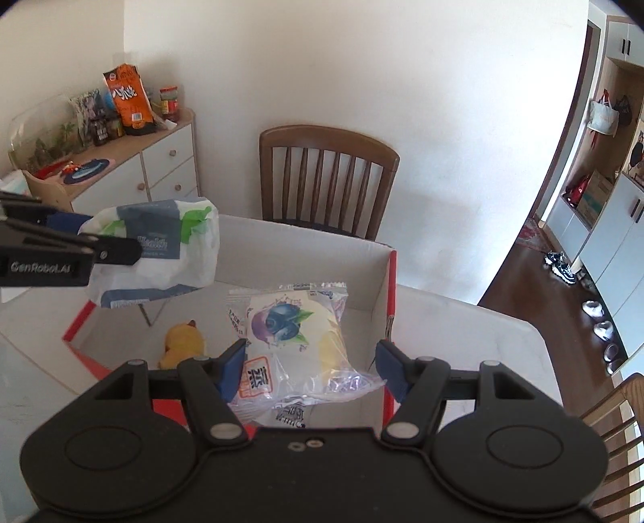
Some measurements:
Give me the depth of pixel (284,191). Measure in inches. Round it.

Around 42 inches.

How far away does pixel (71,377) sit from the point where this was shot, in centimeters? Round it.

Its depth is about 26 centimeters.

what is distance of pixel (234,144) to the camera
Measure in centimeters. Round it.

100 centimeters.

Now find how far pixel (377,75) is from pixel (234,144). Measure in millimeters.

Close to 563 millimeters.

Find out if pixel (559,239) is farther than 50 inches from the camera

yes

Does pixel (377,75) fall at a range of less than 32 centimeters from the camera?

no

